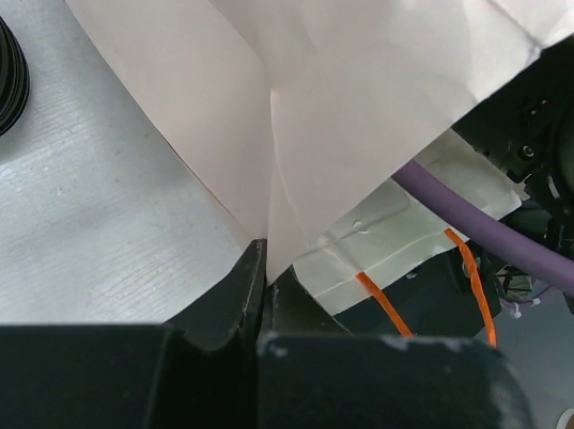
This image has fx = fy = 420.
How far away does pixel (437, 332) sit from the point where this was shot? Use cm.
It's 46.6 cm away.
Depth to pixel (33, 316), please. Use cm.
It's about 28.2 cm away.
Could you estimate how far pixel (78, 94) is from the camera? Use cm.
Roughly 28.3 cm from the viewpoint.
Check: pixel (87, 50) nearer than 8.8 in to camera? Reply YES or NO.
NO
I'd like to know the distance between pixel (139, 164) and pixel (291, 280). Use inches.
It comes to 9.2 in.
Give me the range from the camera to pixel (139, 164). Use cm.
I'd estimate 30.6 cm.
